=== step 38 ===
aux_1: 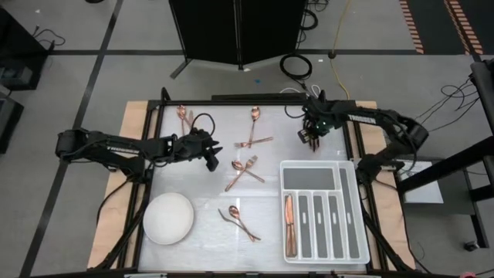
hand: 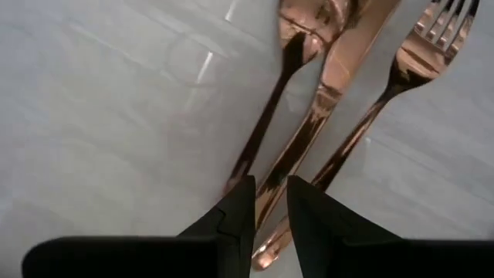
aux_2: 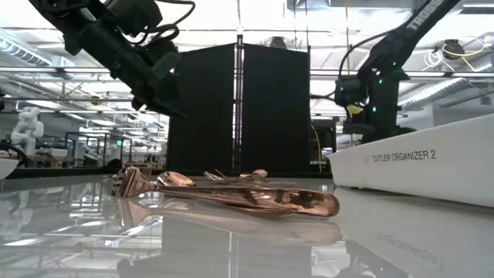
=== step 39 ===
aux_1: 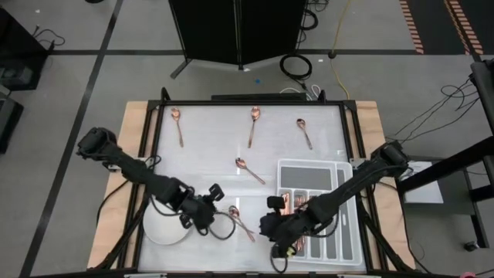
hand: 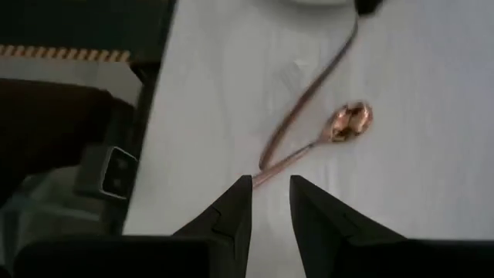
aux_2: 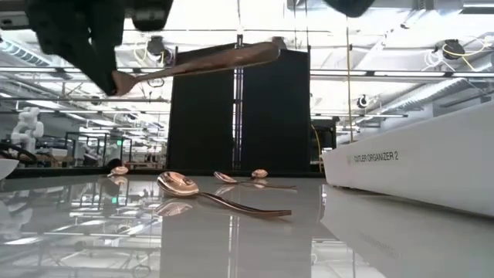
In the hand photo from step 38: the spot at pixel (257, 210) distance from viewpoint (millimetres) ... 133
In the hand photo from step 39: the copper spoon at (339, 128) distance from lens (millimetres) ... 249
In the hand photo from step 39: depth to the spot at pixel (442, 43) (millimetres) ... 296
